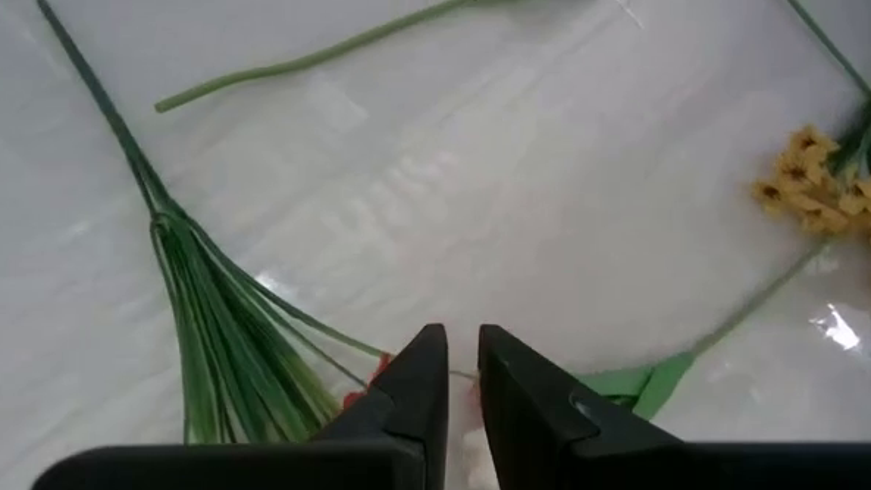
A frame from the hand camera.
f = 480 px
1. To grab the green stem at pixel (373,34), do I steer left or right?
Left
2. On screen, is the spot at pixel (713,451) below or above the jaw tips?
Below
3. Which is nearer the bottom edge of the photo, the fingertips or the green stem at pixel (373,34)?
The fingertips
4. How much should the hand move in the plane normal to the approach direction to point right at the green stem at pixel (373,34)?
Left 3.7 centimetres, up 8.8 centimetres
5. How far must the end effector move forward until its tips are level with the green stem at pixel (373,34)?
Approximately 20.9 centimetres
